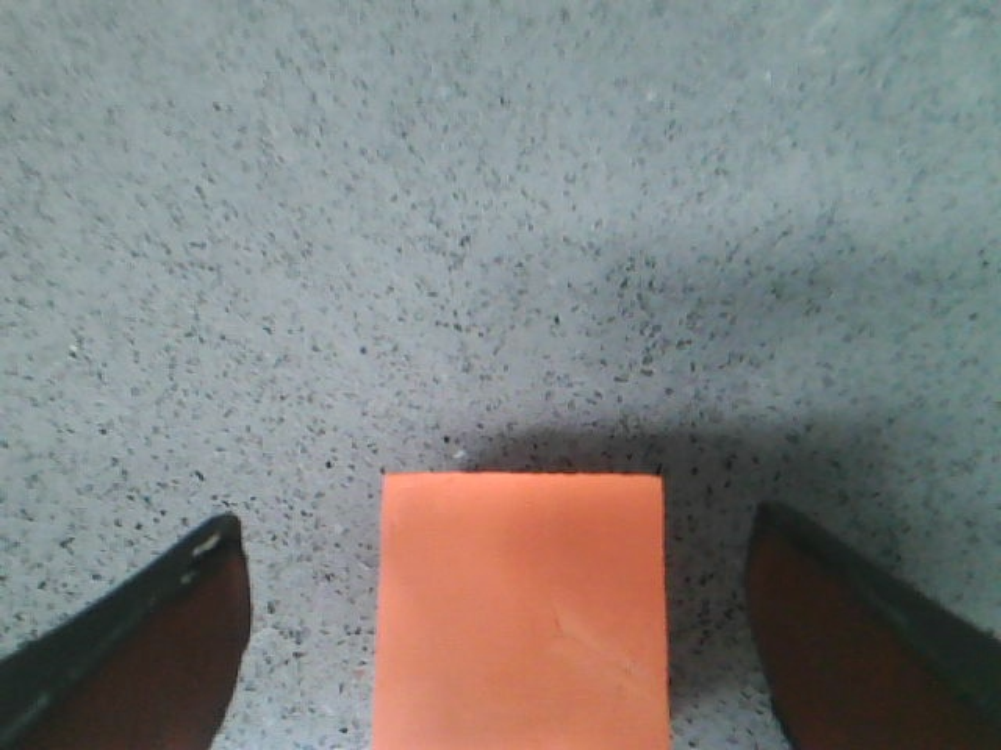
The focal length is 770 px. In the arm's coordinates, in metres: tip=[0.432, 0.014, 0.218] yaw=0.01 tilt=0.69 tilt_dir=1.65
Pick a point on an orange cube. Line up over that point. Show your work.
Orange cube: pixel (523, 611)
Where the gripper would land: (528, 581)
Offset right in the picture ≈ -0.002 m
Offset up in the picture ≈ -0.006 m
Picture right, in the arm's axes = (cos(yaw), sin(yaw)) = (cos(0.01), sin(0.01)) = (1.000, 0.010)
Picture up, in the arm's axes = (-sin(yaw), cos(yaw)) = (-0.010, 1.000)
Move = offset right * picture right + offset up * picture up = -0.002 * (1.000, 0.010) + (-0.006) * (-0.010, 1.000) = (-0.002, -0.006) m
New position = tip + move = (0.432, 0.014) + (-0.002, -0.006) = (0.430, 0.008) m
Length of the move = sqrt((-0.002)^2 + (-0.006)^2) = 0.006 m
Lined up to begin with (within 0.02 m)? 0.006 < 0.02, so yes
